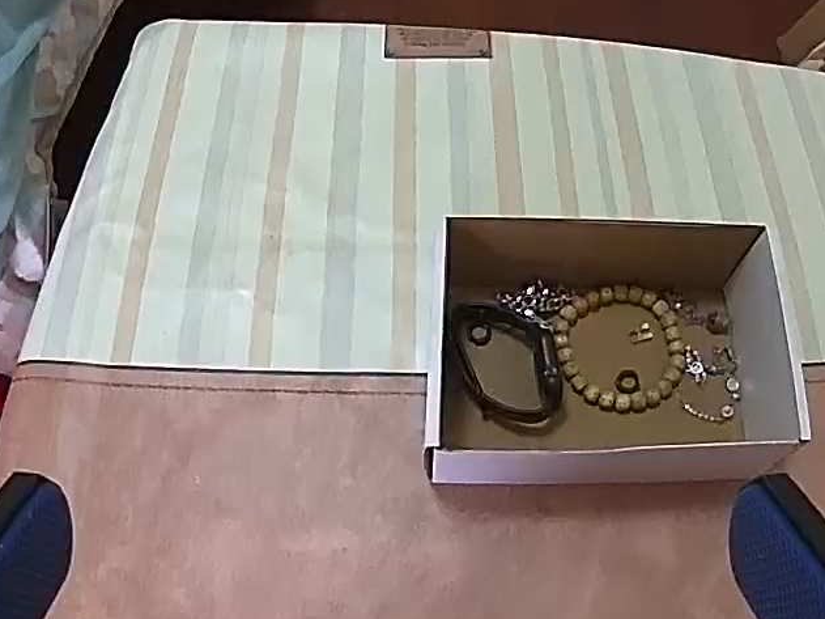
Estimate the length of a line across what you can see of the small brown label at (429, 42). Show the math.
Real size ≈ 7.5 cm
Edge pixels: (385, 42), (490, 42)
Size in pixels = 490 − 385 = 105 px
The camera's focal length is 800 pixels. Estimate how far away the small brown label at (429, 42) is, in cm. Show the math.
Depth = focal length × real size / size in pixels = 800 × 7.5 / 105 = 57.1 cm
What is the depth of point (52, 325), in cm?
45.3
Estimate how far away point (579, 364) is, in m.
0.434
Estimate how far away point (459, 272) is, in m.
0.442
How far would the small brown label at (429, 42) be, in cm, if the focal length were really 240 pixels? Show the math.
Depth = focal length × real size / size in pixels = 240 × 7.5 / 105 = 17.1 cm
